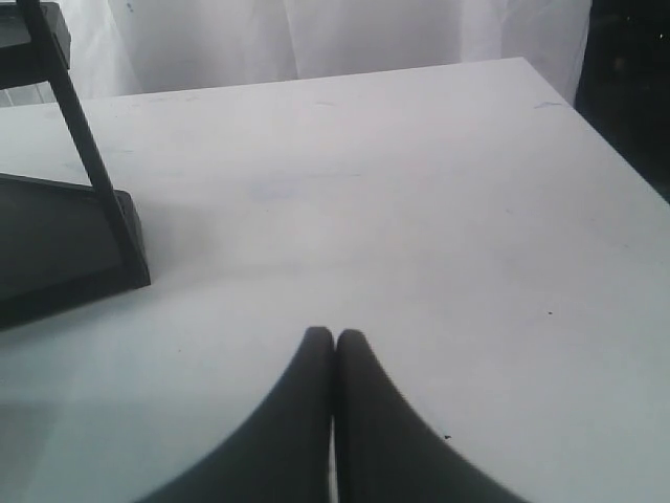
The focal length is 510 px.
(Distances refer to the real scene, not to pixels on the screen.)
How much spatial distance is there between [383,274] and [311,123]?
11.52 inches

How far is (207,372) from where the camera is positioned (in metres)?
0.335

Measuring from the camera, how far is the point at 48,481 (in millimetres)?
286

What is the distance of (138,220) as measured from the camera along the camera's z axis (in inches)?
18.52

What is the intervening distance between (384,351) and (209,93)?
534 mm

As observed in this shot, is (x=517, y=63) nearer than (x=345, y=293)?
No

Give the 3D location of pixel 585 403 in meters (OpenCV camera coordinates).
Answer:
(0.138, 0.093, 0.285)

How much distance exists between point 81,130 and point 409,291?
0.245 meters

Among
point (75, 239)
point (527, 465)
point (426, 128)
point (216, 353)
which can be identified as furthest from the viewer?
point (426, 128)

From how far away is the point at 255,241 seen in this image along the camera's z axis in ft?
1.457

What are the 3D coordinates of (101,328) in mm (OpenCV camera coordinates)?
(-170, 69, 379)

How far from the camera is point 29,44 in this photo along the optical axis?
0.289 m

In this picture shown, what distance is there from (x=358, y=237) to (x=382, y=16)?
1.255 ft

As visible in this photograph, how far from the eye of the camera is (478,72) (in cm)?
68.7

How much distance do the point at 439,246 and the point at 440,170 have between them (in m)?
0.121

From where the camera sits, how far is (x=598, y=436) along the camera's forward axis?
0.269 metres

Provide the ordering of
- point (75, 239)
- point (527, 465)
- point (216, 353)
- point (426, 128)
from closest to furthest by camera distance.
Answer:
point (527, 465) < point (216, 353) < point (75, 239) < point (426, 128)

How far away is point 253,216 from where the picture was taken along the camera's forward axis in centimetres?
47.6

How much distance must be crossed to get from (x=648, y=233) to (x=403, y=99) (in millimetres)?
342

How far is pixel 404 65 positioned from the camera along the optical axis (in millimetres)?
725

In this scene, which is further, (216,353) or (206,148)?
(206,148)

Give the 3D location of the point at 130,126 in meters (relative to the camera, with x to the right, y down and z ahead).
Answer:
(-0.266, -0.140, 0.680)
